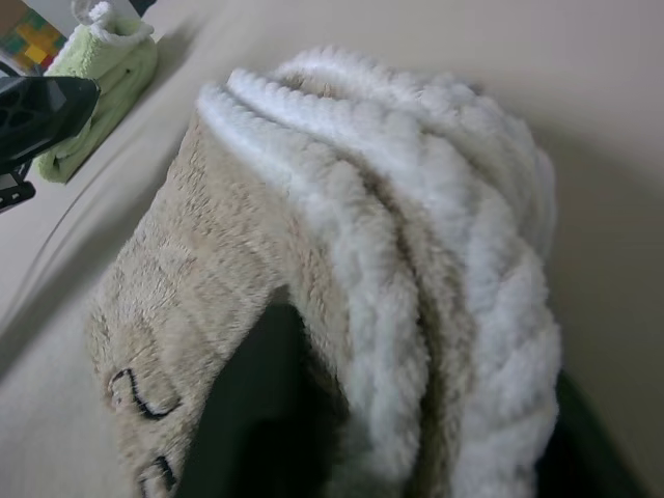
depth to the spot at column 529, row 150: 73 mm
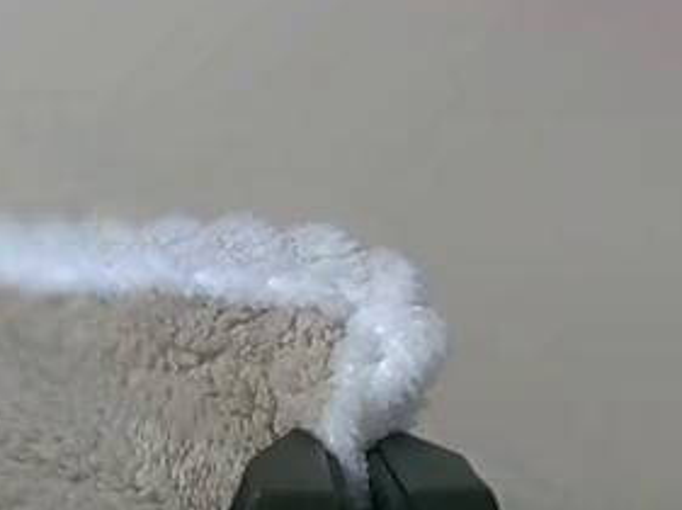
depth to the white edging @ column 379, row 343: 99 mm
